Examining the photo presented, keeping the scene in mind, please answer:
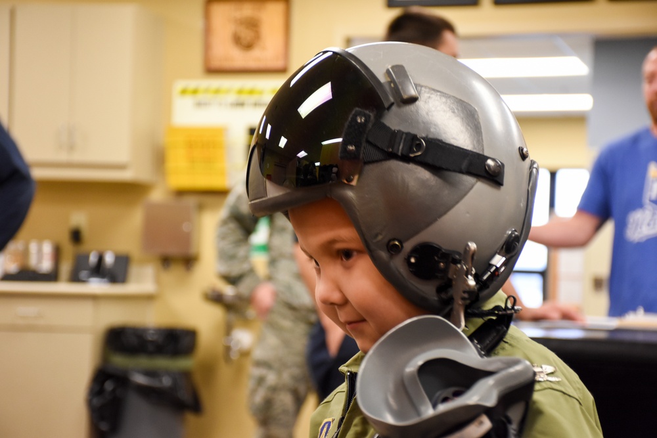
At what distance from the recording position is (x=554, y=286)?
27.0ft

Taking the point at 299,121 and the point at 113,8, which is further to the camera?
the point at 113,8

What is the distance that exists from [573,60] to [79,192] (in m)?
4.80

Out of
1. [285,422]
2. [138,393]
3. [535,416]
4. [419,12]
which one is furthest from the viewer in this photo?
[138,393]

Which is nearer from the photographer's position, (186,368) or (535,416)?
(535,416)

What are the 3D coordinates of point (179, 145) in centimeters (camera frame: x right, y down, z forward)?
(-92, -45, 424)

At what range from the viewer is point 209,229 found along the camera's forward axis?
4297mm

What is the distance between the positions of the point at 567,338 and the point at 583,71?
629 cm

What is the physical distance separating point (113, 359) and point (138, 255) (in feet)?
2.56

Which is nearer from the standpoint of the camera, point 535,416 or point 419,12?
point 535,416

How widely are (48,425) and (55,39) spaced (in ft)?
7.46

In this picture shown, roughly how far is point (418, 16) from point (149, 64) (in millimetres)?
2879

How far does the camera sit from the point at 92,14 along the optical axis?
4.14m

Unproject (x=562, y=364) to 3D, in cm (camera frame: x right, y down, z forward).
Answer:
(24, 15, 72)

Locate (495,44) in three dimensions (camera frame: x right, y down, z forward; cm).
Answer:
(150, -157, 616)

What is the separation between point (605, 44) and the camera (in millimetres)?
5680

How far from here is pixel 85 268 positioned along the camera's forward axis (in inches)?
167

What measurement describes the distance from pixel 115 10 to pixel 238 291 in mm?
2205

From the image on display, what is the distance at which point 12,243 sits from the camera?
4277mm

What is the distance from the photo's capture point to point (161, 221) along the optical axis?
4.23 m

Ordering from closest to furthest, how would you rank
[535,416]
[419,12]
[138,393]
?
[535,416]
[419,12]
[138,393]

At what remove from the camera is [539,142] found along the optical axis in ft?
30.7

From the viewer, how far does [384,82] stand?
0.71m
